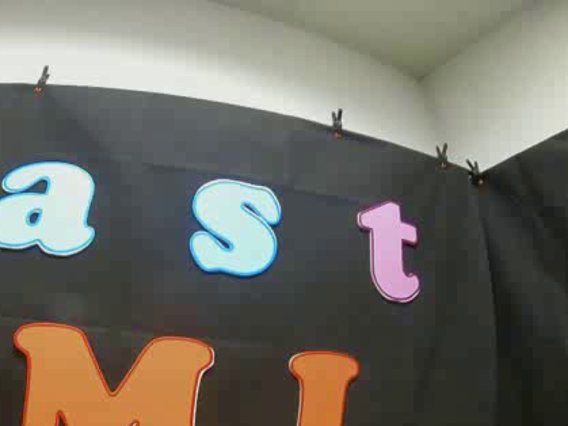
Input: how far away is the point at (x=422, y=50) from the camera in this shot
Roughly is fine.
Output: ~217 cm
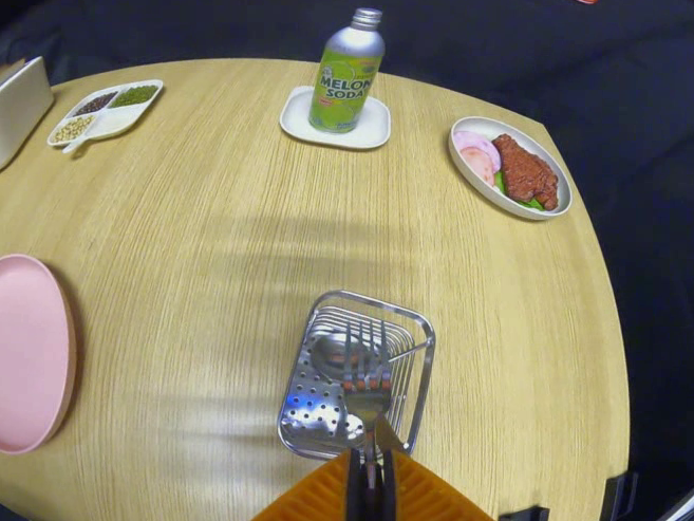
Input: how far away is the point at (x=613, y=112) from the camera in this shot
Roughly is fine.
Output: ~52 cm
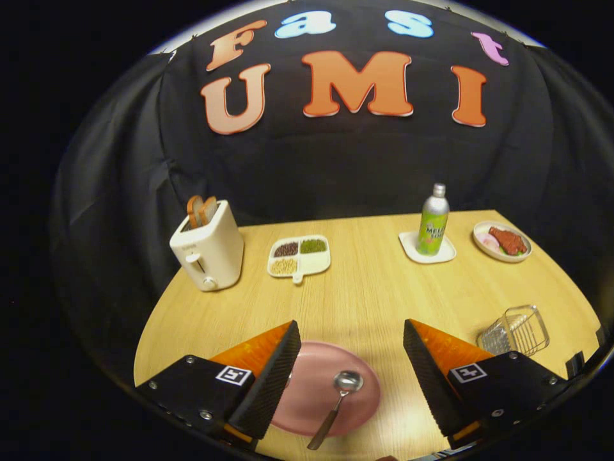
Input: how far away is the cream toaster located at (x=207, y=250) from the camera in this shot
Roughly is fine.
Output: ~41 cm
